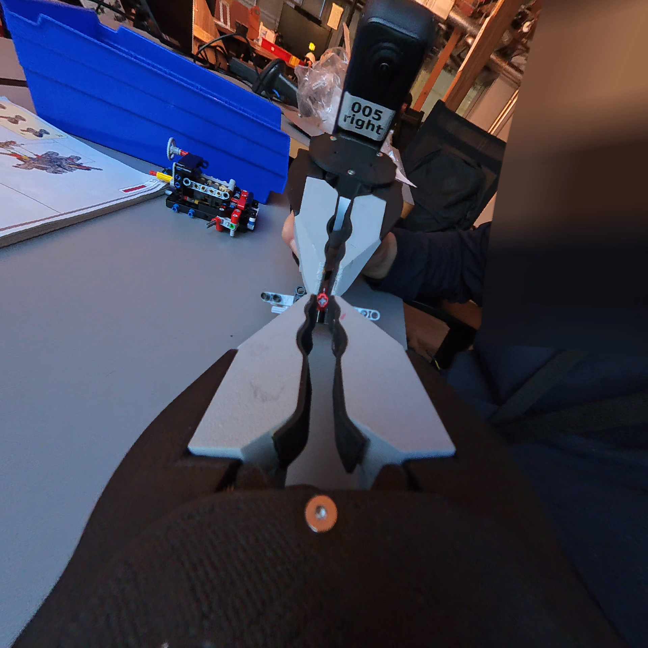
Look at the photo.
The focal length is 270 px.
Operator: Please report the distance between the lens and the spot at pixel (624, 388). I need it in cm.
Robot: Roughly 17.8cm from the viewpoint.
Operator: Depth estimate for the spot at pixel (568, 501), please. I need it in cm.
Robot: Estimated at 17.2cm.
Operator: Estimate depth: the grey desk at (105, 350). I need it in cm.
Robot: Around 16.6cm.
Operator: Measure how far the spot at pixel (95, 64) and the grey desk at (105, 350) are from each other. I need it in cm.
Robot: Around 32.4cm, point to point.
